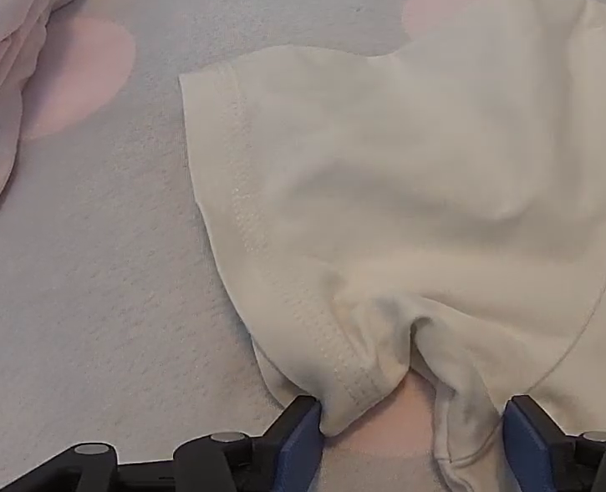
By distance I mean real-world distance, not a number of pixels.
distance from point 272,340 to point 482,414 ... 58 mm.
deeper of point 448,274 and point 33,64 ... Point 33,64.
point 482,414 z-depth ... 154 mm.
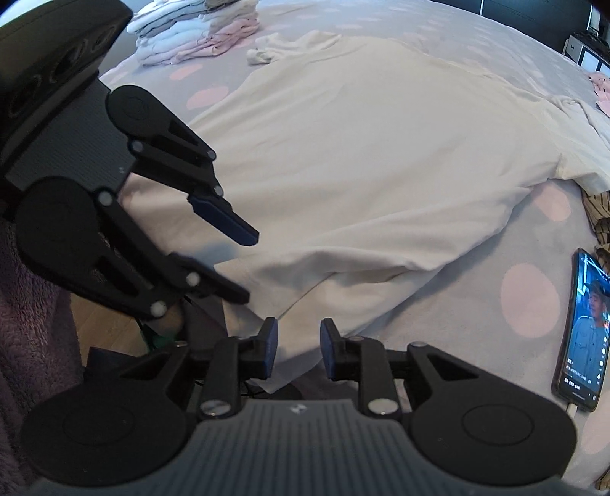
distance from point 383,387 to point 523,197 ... 291 mm.
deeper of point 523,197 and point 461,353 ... Point 523,197.
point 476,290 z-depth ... 200 mm.
